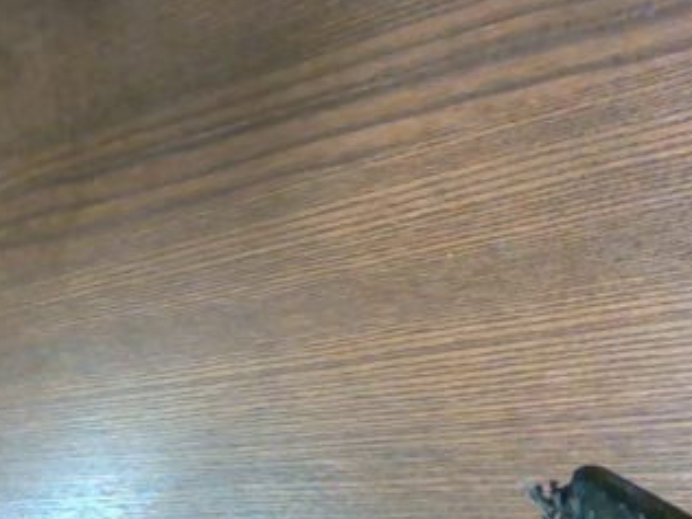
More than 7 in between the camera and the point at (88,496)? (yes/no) yes
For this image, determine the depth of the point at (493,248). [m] Approximately 0.231 m.
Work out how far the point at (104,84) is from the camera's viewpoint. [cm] Approximately 26.9 cm.
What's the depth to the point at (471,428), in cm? 24.2 cm, roughly.
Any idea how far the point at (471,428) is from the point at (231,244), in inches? My estimate is 4.1 in.
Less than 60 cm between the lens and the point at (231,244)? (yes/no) yes
